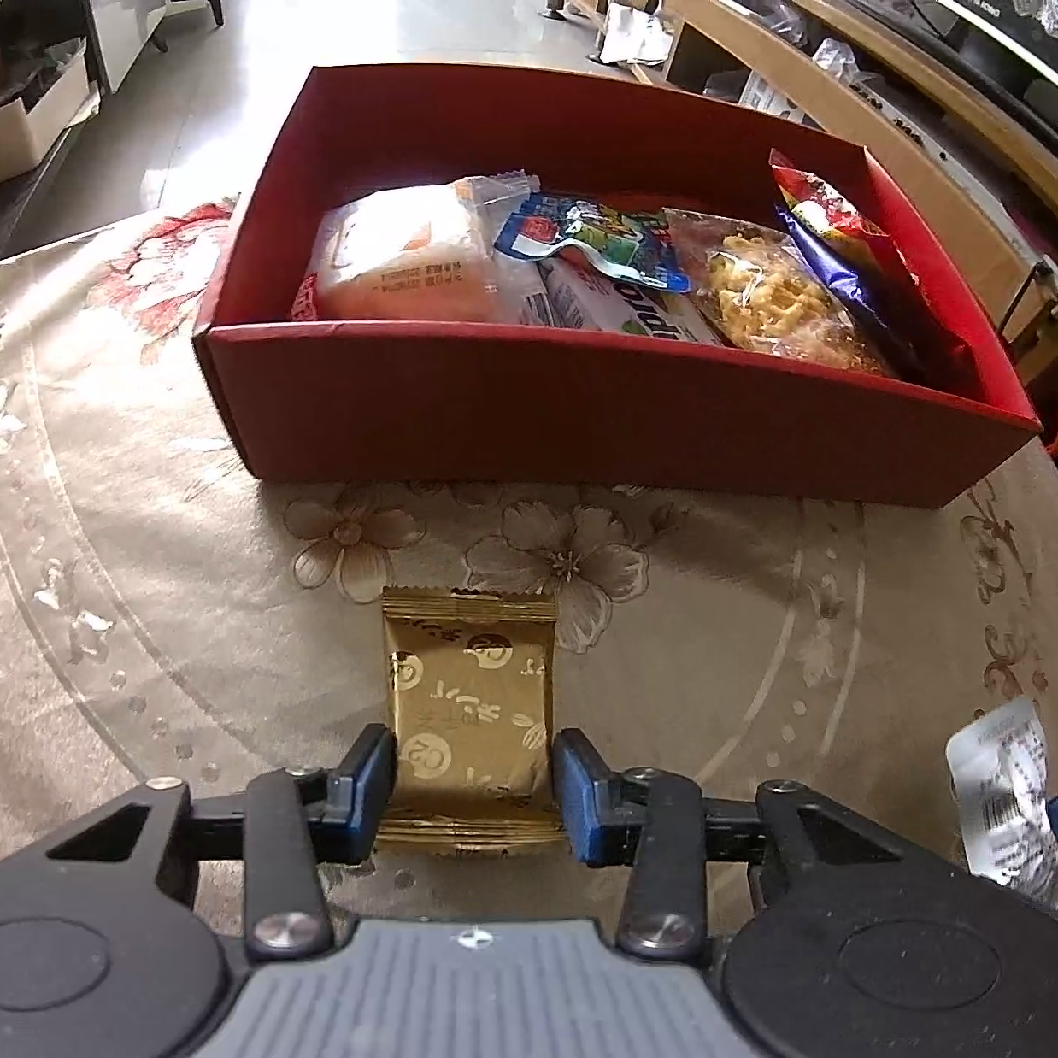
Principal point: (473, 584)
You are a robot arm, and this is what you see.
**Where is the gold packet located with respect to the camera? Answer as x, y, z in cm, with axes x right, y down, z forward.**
(-0.1, 1.5, 15.2)

